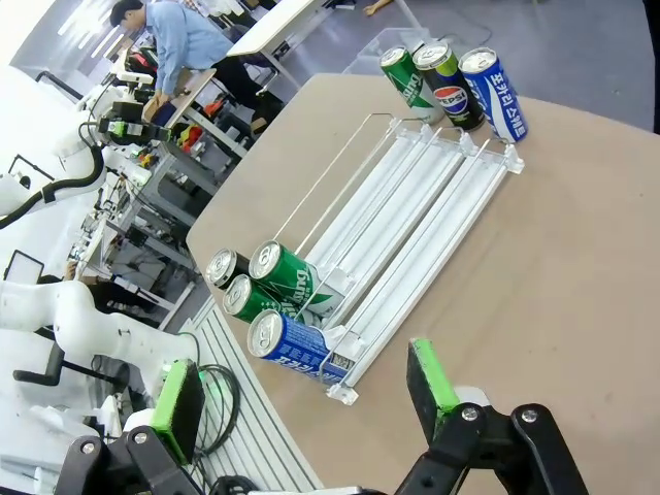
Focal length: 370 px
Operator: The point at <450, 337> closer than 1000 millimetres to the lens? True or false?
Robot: True.
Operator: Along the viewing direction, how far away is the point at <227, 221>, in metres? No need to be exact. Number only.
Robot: 0.87
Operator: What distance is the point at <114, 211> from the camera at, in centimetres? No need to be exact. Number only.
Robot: 236
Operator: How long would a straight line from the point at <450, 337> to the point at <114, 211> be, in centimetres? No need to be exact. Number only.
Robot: 260
